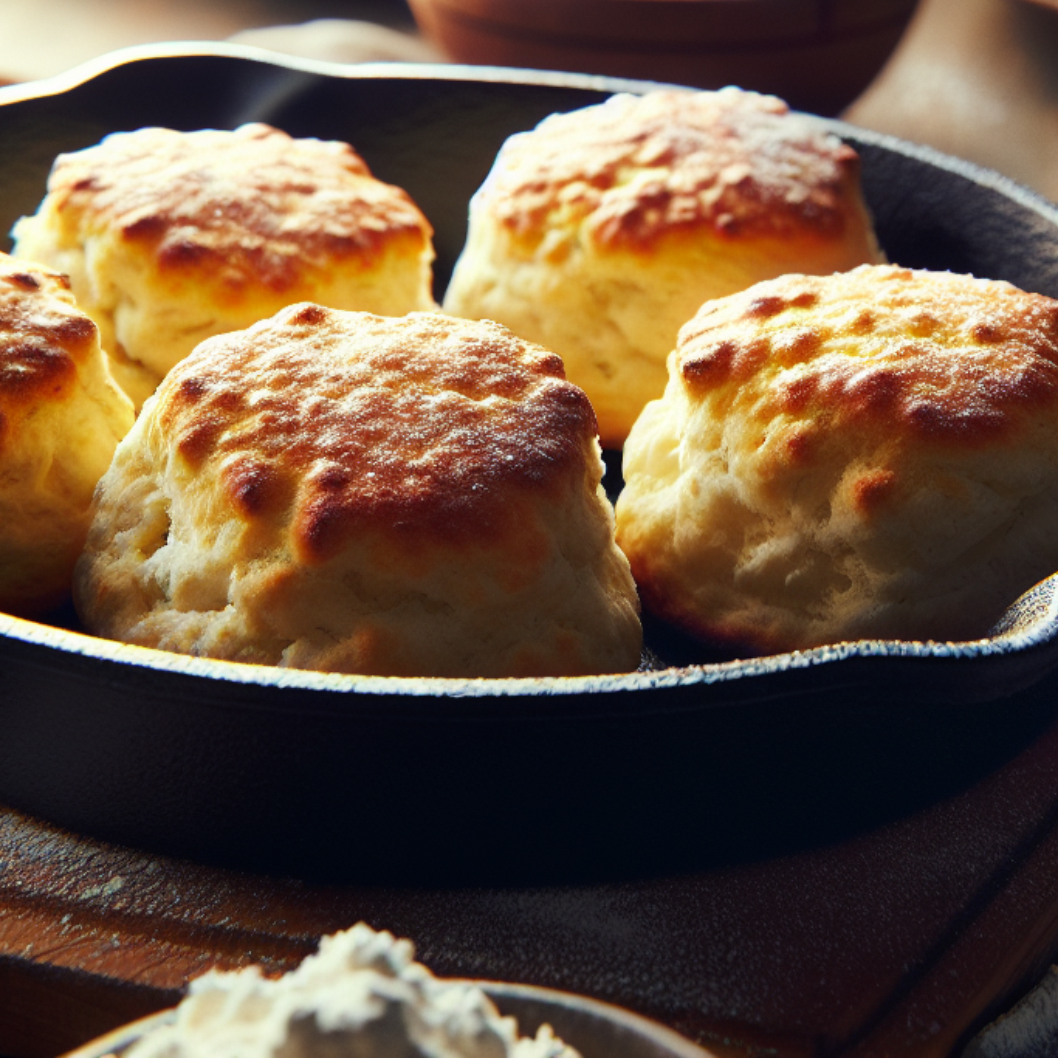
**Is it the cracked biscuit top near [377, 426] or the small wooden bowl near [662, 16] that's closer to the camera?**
the cracked biscuit top

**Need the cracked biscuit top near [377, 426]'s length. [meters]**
0.061 meters

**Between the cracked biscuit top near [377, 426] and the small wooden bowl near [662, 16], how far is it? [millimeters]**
195 millimeters

